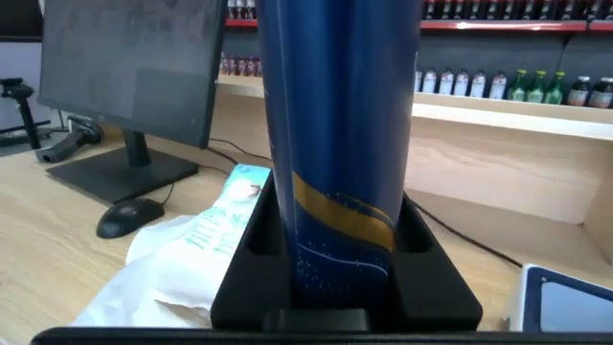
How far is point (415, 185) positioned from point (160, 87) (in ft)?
1.542

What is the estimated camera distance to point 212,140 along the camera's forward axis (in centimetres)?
75.9

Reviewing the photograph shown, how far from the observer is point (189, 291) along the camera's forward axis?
0.901ft

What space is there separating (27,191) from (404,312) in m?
0.712

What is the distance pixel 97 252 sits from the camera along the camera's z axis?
40.7 cm

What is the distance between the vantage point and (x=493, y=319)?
1.042 ft

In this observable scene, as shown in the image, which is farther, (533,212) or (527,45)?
(527,45)

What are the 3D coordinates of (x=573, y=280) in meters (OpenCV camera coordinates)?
(0.237, 0.095, 0.274)

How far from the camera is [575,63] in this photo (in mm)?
1631

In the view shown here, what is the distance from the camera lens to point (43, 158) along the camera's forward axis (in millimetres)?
665

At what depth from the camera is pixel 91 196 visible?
0.542 metres

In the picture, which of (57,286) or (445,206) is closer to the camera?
(57,286)

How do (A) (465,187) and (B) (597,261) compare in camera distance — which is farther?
(A) (465,187)

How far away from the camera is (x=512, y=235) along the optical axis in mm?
457

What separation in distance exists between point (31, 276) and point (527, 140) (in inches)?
27.45

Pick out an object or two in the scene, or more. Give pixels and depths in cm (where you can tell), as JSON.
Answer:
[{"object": "white box", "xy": [566, 307], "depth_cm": 25.1}, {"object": "tube", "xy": [341, 125]}]

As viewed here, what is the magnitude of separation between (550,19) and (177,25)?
5.918 feet

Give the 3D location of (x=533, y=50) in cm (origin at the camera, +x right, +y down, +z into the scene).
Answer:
(124.8, -66.3, 168.8)
